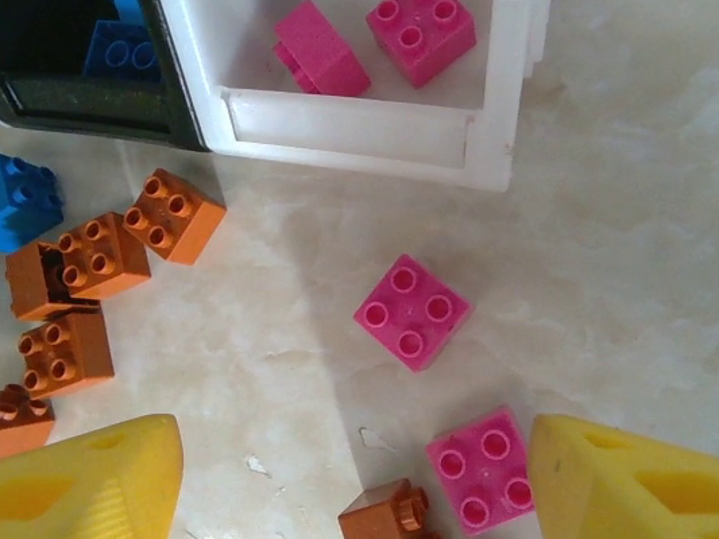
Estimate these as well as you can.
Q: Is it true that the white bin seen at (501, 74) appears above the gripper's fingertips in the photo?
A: yes
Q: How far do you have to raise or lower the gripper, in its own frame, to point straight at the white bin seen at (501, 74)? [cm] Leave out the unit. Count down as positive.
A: -4.9
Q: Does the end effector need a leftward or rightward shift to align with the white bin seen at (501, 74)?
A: right
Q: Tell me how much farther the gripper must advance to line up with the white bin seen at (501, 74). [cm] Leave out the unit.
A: 9.2
